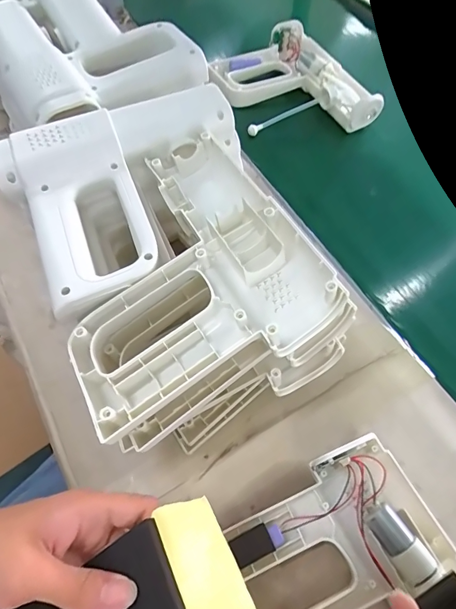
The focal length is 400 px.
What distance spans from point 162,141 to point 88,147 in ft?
0.207

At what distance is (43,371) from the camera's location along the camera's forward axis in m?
0.392

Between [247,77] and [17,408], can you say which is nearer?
[247,77]

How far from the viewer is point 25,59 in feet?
1.321

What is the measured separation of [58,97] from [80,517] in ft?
1.113

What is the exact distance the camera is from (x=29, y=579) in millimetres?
213

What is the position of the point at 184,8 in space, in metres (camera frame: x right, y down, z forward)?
(-0.108, -0.740, 1.007)

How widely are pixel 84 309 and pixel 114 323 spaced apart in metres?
0.022

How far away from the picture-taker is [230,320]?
277 mm

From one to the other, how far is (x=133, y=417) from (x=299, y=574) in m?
0.199

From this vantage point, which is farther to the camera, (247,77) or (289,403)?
(247,77)

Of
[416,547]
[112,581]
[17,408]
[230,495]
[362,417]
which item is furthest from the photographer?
[17,408]

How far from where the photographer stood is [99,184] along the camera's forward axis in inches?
13.31

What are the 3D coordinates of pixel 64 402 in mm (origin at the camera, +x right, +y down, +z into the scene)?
(-152, 91, 375)

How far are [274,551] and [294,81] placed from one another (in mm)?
606

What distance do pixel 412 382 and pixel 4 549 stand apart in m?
0.355

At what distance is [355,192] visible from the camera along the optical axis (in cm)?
70.7

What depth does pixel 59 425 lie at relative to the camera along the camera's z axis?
1.213ft

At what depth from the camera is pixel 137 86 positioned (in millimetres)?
396

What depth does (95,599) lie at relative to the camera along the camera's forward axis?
0.223m

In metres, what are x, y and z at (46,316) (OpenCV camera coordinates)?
(-0.187, 0.013, 0.415)

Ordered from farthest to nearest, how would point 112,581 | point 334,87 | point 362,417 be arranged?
point 334,87 → point 362,417 → point 112,581
